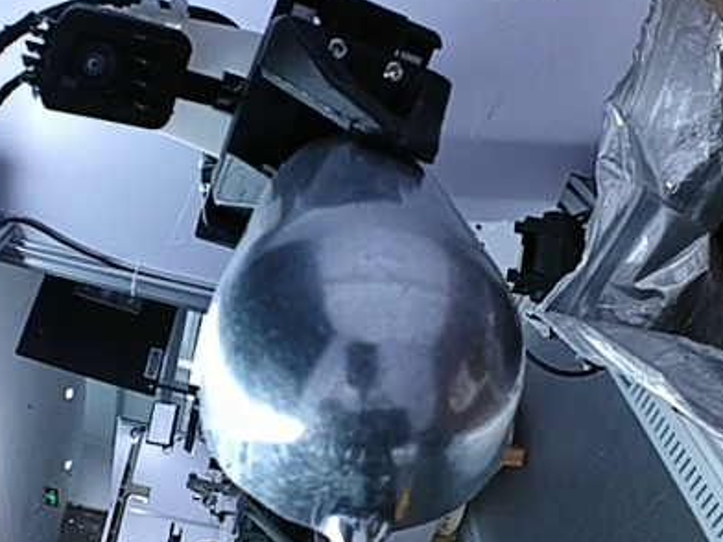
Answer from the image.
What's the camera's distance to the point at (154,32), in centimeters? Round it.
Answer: 19 centimeters
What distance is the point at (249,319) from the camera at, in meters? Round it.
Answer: 0.09 meters
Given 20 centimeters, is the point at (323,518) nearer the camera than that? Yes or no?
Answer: yes
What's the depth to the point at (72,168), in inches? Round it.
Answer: 29 inches
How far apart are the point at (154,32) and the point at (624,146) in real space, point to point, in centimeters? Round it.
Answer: 16 centimeters
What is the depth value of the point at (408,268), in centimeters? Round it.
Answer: 9 centimeters
